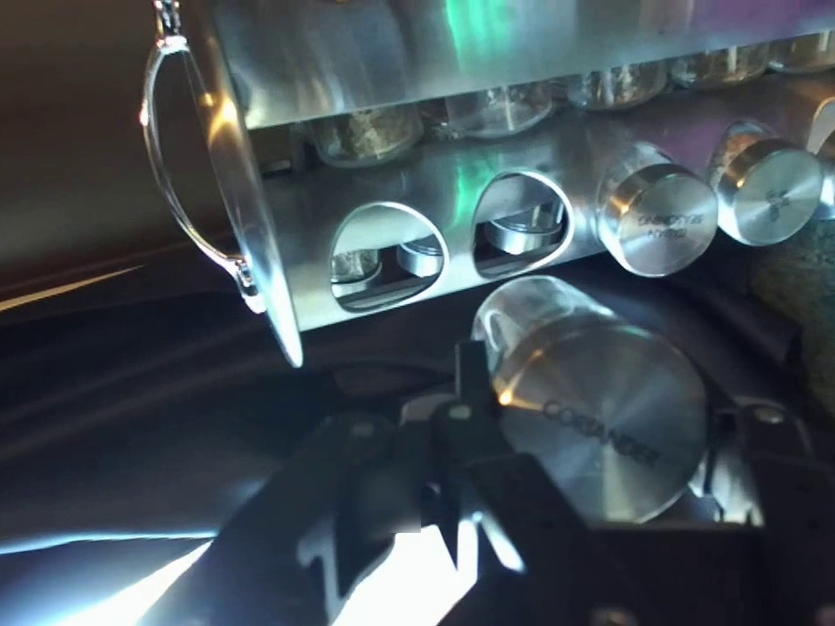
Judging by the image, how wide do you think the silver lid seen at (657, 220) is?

4.4 centimetres

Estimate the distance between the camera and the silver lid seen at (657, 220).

25.3 centimetres

